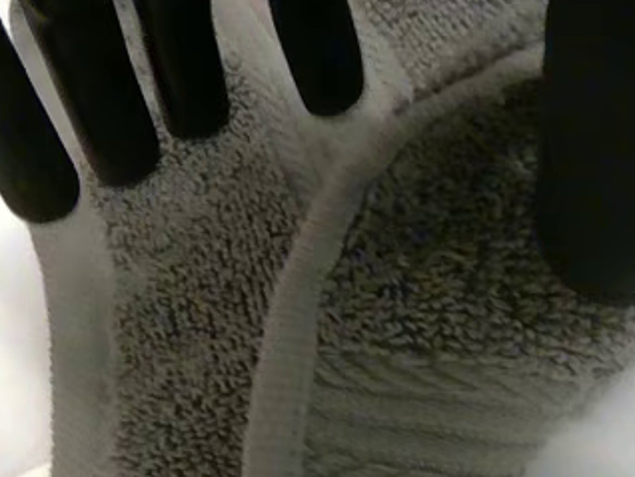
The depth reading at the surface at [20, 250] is 23 cm.
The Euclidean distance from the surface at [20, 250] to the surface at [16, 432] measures 6 cm.
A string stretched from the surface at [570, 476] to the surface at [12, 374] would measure 14 cm.
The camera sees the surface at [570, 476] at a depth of 13 cm.
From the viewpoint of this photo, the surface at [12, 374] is 20 cm away.
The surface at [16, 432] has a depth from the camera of 18 cm.
